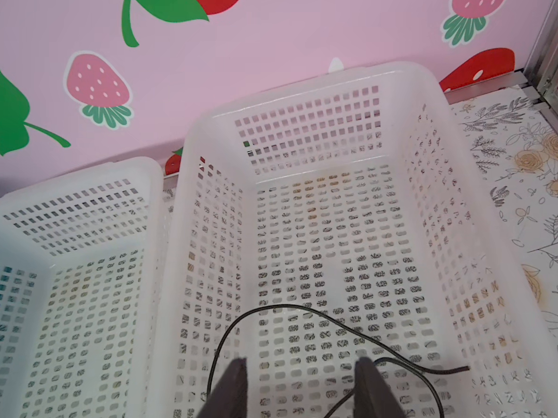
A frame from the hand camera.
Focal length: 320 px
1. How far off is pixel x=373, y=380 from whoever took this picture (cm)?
8.1 centimetres
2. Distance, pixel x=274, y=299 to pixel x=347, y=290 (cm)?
7.8 centimetres
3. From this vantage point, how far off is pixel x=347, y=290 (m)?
0.329 metres
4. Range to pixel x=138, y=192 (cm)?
37.8 centimetres
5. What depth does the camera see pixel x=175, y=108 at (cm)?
41.0 centimetres
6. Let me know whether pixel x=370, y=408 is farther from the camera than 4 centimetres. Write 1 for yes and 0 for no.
1
